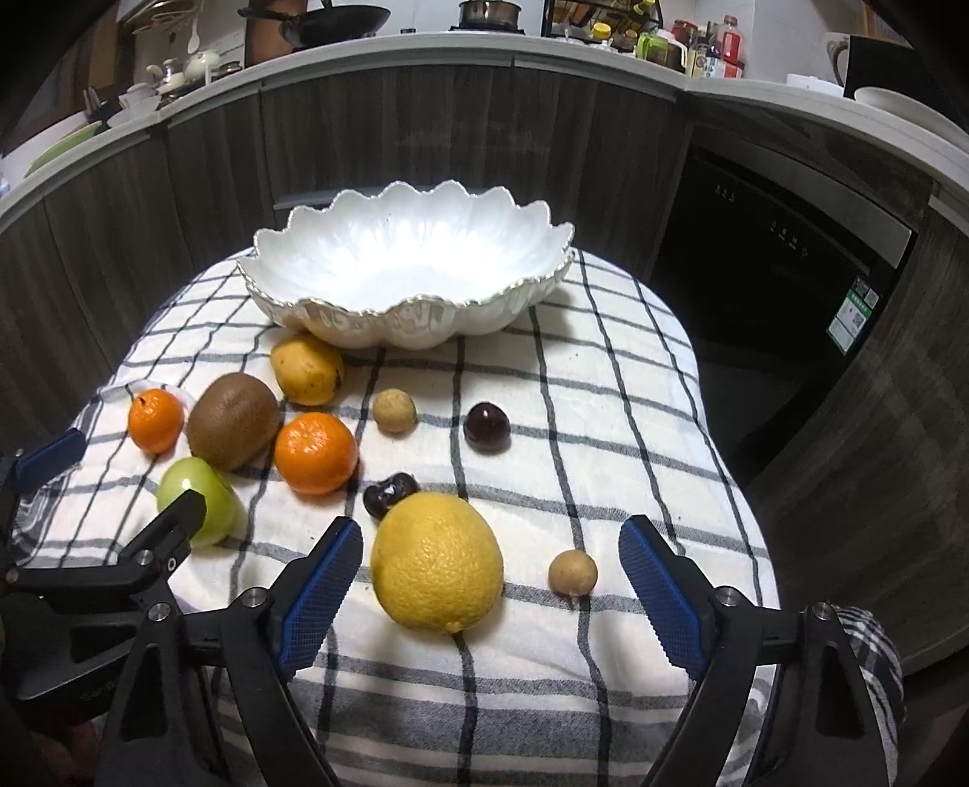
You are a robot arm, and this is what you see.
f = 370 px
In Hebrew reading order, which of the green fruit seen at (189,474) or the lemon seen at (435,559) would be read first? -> The lemon.
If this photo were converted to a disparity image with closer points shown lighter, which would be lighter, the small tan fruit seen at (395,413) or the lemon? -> The lemon.
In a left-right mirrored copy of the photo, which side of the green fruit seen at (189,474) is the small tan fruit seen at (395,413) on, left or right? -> Left.
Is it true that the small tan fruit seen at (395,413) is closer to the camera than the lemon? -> No.
